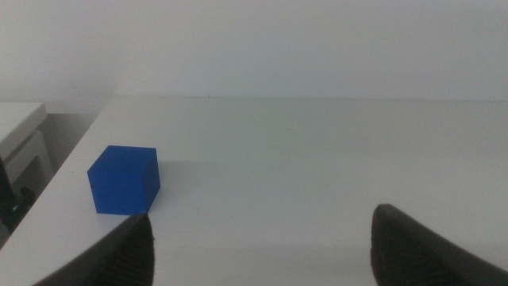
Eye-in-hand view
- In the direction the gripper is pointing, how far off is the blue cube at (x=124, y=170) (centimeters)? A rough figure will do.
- The gripper's remaining advance to be level with the blue cube at (x=124, y=170) is 21 cm.
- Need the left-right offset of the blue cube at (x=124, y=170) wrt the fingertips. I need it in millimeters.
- Laterally, the blue cube at (x=124, y=170) lies away from the gripper tips by 128 mm to the left.
